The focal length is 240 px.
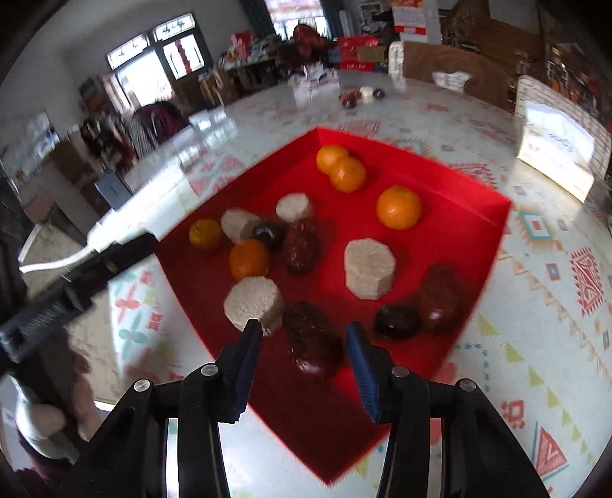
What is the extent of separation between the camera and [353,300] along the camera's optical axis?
156 mm

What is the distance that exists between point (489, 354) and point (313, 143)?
0.284 m

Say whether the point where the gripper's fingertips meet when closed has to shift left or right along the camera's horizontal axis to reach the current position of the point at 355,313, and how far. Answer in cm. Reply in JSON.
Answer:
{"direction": "right", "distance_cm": 3.4}

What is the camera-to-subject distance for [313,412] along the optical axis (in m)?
0.119

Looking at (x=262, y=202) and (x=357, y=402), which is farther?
(x=262, y=202)

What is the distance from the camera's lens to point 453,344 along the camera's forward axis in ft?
0.306

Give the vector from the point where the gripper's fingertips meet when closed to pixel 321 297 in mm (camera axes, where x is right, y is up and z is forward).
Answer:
(12, 14, 33)

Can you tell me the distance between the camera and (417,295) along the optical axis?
129 mm

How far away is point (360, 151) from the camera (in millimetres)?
235

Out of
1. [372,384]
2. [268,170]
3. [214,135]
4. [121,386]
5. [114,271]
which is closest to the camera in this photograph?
[372,384]

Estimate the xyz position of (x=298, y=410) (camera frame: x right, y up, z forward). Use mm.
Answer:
(-2, -87, 121)

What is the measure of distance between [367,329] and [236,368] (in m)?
0.091

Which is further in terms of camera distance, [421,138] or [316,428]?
[421,138]

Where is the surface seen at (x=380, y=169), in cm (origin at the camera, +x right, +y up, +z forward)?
(8.4, 10.1, 22.8)

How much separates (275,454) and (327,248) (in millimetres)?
154

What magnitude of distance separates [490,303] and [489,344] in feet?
0.102

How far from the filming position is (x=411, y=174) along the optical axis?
20.4cm

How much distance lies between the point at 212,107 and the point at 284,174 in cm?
475.0

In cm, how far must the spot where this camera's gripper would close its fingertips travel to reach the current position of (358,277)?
4.5

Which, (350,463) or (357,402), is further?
(357,402)

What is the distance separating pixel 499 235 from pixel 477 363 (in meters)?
0.115

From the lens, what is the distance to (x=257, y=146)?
334 millimetres

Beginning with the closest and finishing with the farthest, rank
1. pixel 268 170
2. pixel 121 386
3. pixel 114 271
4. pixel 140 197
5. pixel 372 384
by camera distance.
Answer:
pixel 372 384
pixel 114 271
pixel 121 386
pixel 268 170
pixel 140 197

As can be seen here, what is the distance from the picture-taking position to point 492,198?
147 millimetres

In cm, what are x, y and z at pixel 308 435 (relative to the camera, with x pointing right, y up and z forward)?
(0.3, -9.9, 11.0)

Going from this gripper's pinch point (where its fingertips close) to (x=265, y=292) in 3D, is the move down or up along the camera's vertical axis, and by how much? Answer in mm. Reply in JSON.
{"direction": "up", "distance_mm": 20}

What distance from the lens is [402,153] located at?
196 mm
